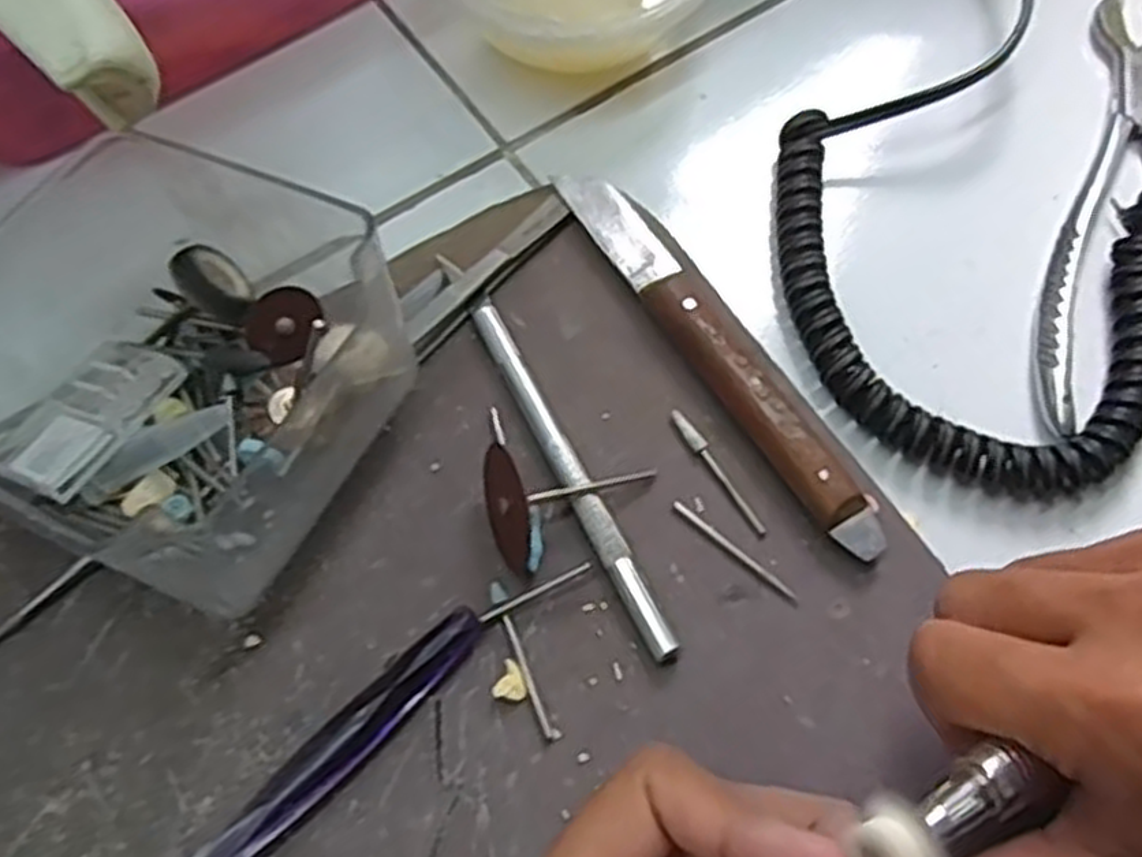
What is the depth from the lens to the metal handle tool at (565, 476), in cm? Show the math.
Edges: (478, 302), (672, 663)
Actual span across the view ≈ 11.8 cm
Apparent span = √((672 − 478)² + (663 − 302)²) = 410 px
Focal length ≈ 980 px
Depth = focal length × actual span ÷ apparent span = 980 × 11.8 ÷ 410 = 28.2 cm
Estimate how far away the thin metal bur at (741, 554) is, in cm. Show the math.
Edges: (671, 503), (797, 603)
Actual span across the view ≈ 4.5 cm
Apparent span = √((797 − 671)² + (603 − 503)²) = 161 px
Depth = focal length × actual span ÷ apparent span = 980 × 4.5 ÷ 161 = 27.4 cm
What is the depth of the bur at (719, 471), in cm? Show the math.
Edges: (670, 411), (767, 532)
Actual span across the view ≈ 4.5 cm
Apparent span = √((767 − 670)² + (532 − 411)²) = 155 px
Depth = focal length × actual span ÷ apparent span = 980 × 4.5 ÷ 155 = 28.5 cm
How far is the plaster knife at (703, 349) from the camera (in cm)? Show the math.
Edges: (581, 181), (883, 553)
Actual span across the view ≈ 14.5 cm
Apparent span = √((883 − 581)² + (553 − 181)²) = 479 px
Depth = focal length × actual span ÷ apparent span = 980 × 14.5 ÷ 479 = 29.7 cm
